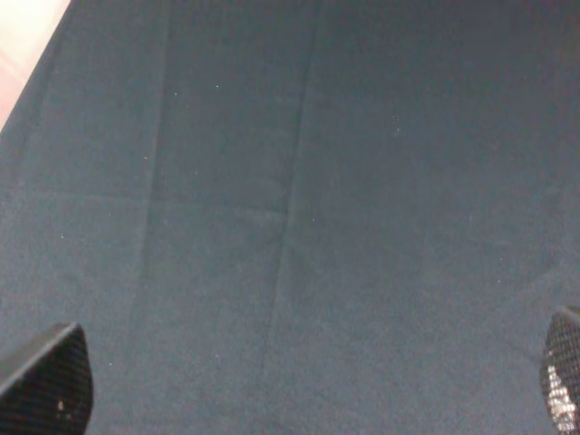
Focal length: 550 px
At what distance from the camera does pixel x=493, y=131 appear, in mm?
Looks like 464 mm.
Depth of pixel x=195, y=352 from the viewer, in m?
It's about 0.357 m away.
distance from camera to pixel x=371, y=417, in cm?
34.2 cm.
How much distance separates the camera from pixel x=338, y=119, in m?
It's about 0.464 m away.
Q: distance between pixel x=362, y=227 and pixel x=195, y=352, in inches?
About 5.9 in, straight-line.
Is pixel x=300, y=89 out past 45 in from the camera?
No
